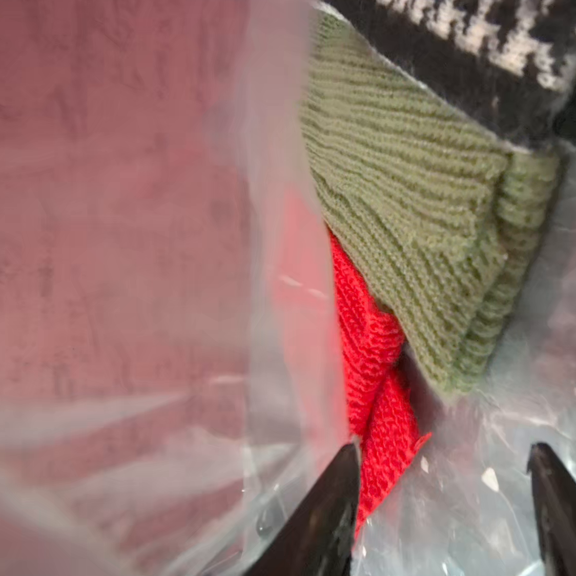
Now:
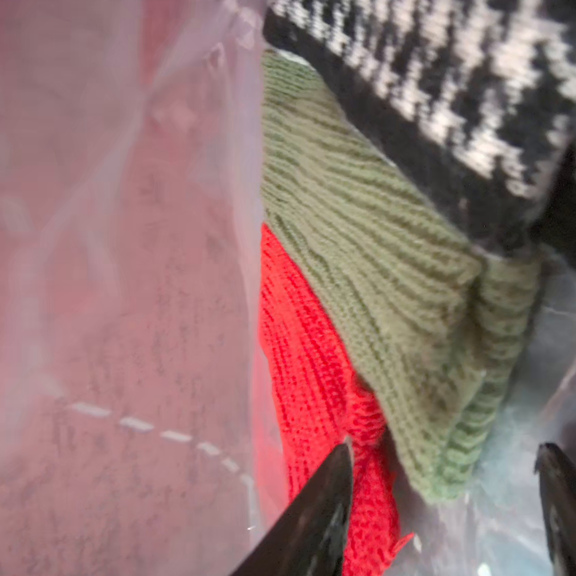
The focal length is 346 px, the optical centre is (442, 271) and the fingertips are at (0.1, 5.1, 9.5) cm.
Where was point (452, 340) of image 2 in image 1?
[478, 229]
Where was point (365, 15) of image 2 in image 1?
out of view
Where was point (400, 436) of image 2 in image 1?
[419, 340]
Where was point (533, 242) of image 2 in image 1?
[555, 134]
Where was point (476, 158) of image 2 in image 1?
[510, 59]
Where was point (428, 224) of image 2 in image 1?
[456, 136]
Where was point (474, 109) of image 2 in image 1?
[510, 14]
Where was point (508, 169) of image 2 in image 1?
[539, 64]
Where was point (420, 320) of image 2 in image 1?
[449, 216]
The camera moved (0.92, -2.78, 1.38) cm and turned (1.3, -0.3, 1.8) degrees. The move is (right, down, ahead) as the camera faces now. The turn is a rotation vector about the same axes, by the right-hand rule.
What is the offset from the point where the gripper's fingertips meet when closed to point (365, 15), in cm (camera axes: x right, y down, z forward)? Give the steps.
In image 1: out of view, so can't triangulate
Estimated depth ≈ 12.6 cm
Right of the camera ≈ -2.8 cm
Down from the camera ≈ -8.7 cm
From the fingertips = (right, down, depth) - fingertips = (-2.8, -8.7, 12.6) - (0.1, 5.1, 9.5) = (-2.9, -13.8, 3.1) cm
Would the fingertips close on that exact spot? no
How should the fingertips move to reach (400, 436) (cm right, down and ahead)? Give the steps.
In image 1: (419, 340)
Lens distortion: small
Corrected for the turn = (419, 340) rotated by (-1.3, 0.3, -1.8) degrees = (423, 349)
Parallax in y = 349 - 436 = -87 px
Pixels from centre = 349 - 271 = 78 px
Depth = (focal length * move down - pixels from centre * move ahead) / parallax = (346 * (-2.78) - 78 * 1.38) / (-87) = (-961.88 - 107.64) / (-87) = -1069.52 / (-87) = 12.3 cm
Right of the camera ≈ -1.5 cm
Down from the camera ≈ 5.5 cm
From the fingertips = (right, down, depth) - fingertips = (-1.5, 5.5, 12.3) - (0.1, 5.1, 9.5) = (-1.6, 0.4, 2.8) cm
Would the fingertips close on that exact spot? no
